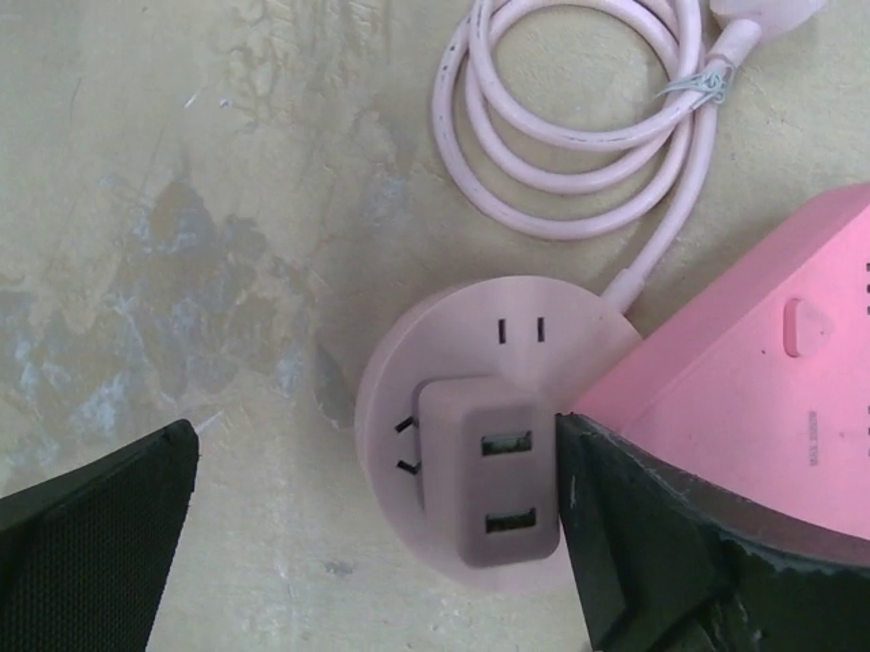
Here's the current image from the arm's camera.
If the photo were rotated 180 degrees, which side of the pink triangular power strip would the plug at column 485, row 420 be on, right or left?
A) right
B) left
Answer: A)
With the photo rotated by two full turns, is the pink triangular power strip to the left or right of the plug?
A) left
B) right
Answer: B)
